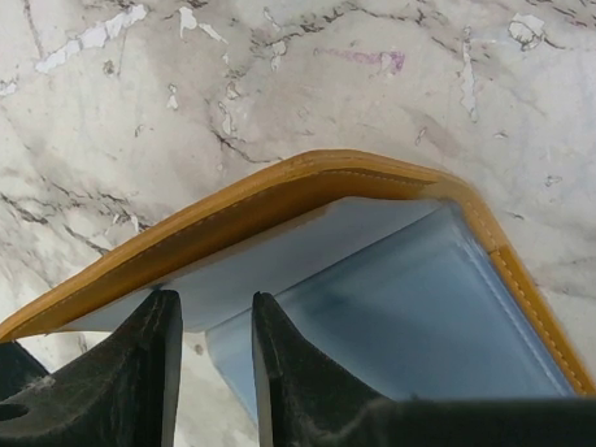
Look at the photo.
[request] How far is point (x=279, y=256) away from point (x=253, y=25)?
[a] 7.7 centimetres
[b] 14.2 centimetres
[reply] [a] 7.7 centimetres
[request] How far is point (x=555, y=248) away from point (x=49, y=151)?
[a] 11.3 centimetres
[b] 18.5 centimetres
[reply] [b] 18.5 centimetres
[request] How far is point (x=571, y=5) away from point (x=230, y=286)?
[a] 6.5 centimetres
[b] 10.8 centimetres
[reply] [b] 10.8 centimetres
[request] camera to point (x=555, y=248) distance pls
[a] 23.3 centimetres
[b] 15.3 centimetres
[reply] [b] 15.3 centimetres
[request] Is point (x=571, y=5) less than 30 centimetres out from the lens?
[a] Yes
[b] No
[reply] [a] Yes
